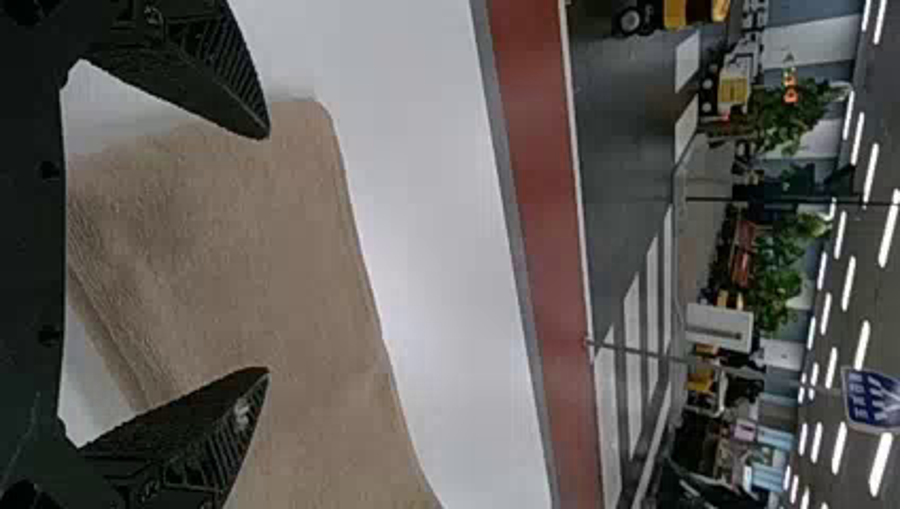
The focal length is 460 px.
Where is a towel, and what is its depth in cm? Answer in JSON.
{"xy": [219, 281], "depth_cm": 27.3}
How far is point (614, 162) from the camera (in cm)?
380.0
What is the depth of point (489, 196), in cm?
52.9
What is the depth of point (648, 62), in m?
4.549
